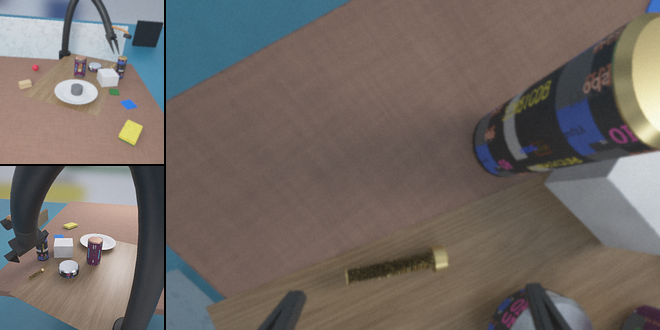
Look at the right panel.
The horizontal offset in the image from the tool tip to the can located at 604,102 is 7.3 centimetres to the right.
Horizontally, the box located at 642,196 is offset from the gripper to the right.
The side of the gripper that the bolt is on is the left.
